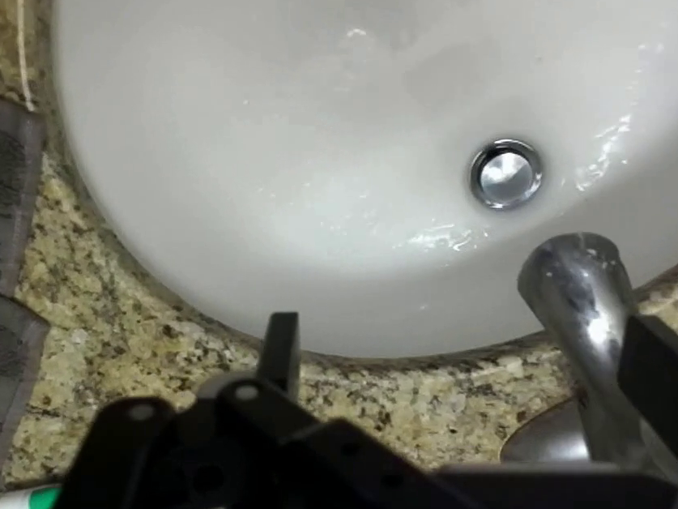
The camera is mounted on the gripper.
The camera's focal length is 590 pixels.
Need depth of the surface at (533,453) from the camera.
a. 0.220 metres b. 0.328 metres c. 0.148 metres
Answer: b
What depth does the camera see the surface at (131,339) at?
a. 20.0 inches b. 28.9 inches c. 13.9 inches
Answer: c
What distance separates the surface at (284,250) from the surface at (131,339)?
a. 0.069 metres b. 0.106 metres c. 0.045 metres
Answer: b
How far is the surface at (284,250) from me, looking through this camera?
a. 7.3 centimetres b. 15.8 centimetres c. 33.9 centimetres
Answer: c
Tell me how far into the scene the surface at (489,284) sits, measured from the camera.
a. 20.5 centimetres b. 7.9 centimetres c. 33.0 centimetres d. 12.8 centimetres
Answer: c
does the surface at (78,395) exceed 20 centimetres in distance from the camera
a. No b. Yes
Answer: b
